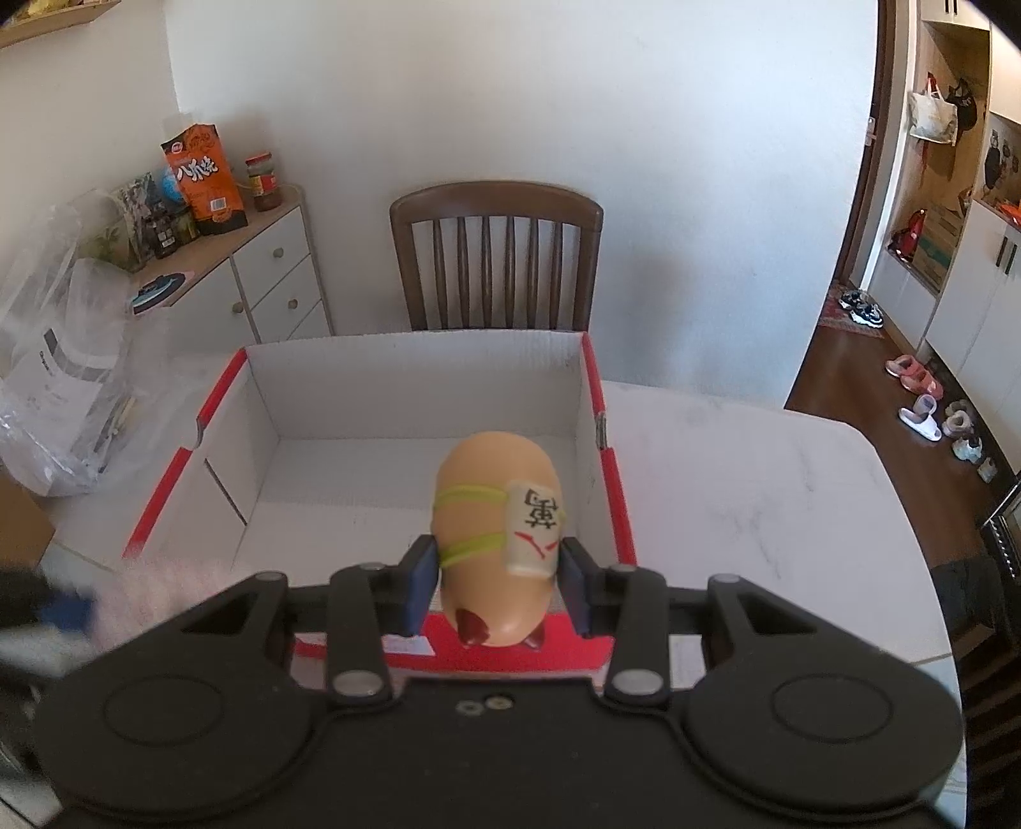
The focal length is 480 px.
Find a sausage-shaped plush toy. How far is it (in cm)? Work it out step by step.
Location: (498, 507)
Endpoints: (433, 534), (558, 545)
Apparent span = √((558 - 433)² + (545 - 534)²) = 125 px
Real span ≈ 3.7 cm
Depth = focal length × real span / apparent span = 480 × 3.7 / 125 = 14.2 cm
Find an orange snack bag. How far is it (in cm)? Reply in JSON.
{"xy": [196, 159], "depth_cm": 72.7}
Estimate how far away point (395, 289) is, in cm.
115.4
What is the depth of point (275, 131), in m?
0.867
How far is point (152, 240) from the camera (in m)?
0.776
